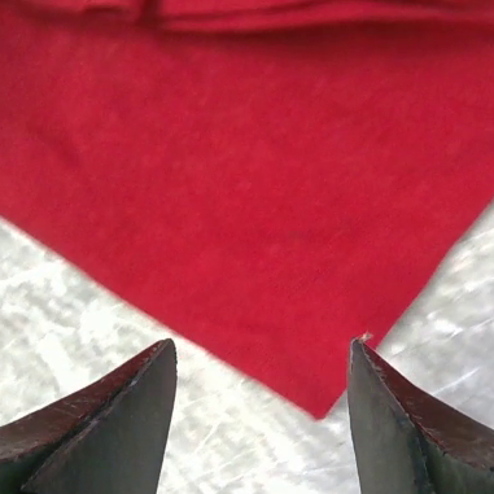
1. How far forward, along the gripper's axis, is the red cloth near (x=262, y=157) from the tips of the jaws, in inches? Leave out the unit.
4.8
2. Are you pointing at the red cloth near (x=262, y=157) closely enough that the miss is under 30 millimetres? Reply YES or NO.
YES
